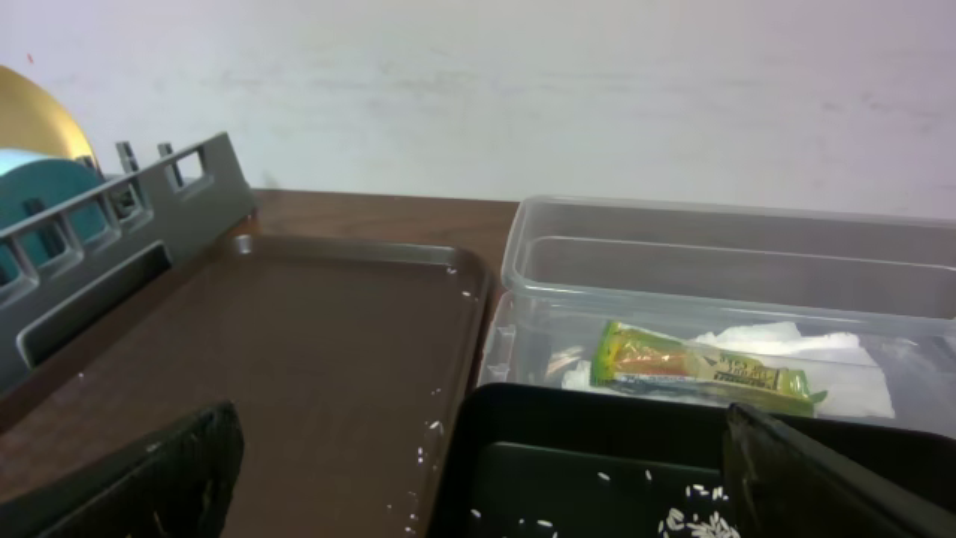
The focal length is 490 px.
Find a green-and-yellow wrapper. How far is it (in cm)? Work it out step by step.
Pixel: (646, 363)
Edge pixels: (597, 351), (819, 401)
Size in pixels = sqrt((819 - 597)^2 + (401 - 351)^2) = 228 px
Physical size ≈ 13.8 cm
Depth = focal length * physical size / size in pixels = 490 * 13.8 / 228 = 29.7 cm
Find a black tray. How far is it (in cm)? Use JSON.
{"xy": [539, 438], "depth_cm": 29.0}
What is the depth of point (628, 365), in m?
0.304
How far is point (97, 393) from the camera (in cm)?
33.3
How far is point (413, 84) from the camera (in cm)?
56.2
